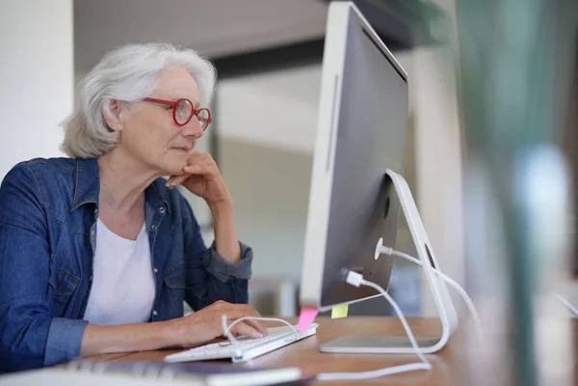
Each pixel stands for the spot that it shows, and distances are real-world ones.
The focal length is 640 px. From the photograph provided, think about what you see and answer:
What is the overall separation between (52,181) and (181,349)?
520 millimetres

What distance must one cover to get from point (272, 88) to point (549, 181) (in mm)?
5863

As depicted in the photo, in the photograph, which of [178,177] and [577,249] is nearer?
[577,249]

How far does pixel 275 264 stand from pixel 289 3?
2383mm

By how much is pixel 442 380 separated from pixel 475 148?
2.12ft

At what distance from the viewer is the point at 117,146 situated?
1.64 metres

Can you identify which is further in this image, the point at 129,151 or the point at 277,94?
the point at 277,94

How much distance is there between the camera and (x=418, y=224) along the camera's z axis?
1.09m

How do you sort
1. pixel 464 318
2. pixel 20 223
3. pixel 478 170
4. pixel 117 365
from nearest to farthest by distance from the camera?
pixel 478 170 → pixel 464 318 → pixel 117 365 → pixel 20 223

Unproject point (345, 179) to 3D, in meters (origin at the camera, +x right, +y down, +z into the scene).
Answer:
(0.08, -0.02, 0.85)

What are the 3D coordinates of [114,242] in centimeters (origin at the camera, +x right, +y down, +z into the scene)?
(-43, 12, 157)

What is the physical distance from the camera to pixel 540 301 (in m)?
0.22

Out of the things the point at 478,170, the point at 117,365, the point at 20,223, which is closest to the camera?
the point at 478,170

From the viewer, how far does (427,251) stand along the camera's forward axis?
1146mm

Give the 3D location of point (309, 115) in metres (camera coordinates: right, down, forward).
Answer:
(0.20, -0.73, 6.04)

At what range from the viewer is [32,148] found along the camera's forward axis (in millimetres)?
2102

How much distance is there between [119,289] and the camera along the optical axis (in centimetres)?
154

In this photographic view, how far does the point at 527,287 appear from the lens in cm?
22

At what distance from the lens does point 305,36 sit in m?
5.41

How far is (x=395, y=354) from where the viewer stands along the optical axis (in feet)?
3.34

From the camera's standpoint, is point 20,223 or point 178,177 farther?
point 178,177

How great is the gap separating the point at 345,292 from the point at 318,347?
0.69 ft

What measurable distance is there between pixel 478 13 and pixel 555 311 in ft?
0.38
